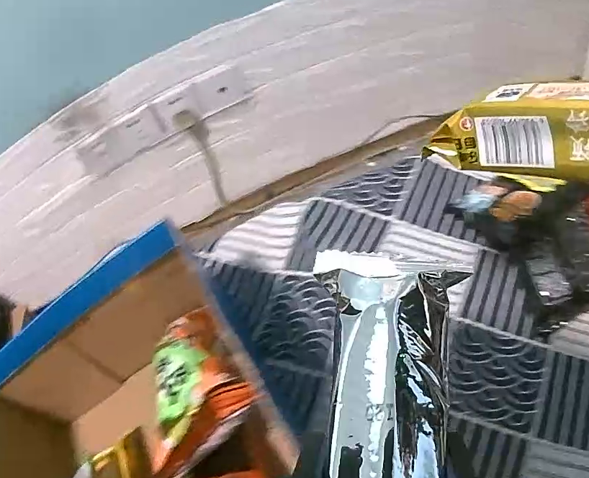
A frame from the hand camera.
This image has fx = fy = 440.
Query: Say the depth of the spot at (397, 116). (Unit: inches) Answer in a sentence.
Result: The spot at (397, 116) is at a depth of 37.6 inches.
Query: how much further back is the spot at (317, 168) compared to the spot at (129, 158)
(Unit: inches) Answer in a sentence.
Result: Relative to the spot at (129, 158), the spot at (317, 168) is further back by 6.2 inches.
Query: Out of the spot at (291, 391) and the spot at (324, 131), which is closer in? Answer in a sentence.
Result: Of the spot at (324, 131) and the spot at (291, 391), the one nearer the lens is the spot at (291, 391).
